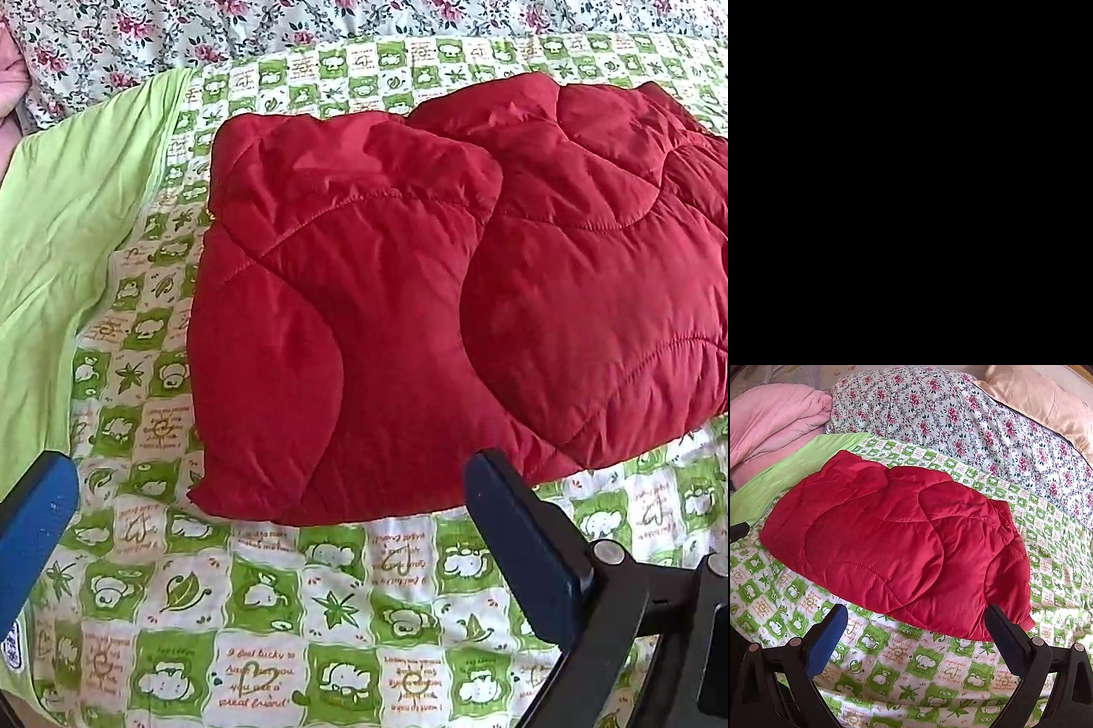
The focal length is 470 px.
Checking the green-and-white patterned bedsheet seen at (x=294, y=639) against the spot at (x=450, y=568), the one with less depth is the green-and-white patterned bedsheet seen at (x=294, y=639).
Of the spot at (x=110, y=635) and the spot at (x=193, y=206), the more remote from the camera is the spot at (x=193, y=206).
The nearer to the camera, of the spot at (x=1, y=624) and the red quilted jacket seen at (x=483, y=294), is the spot at (x=1, y=624).
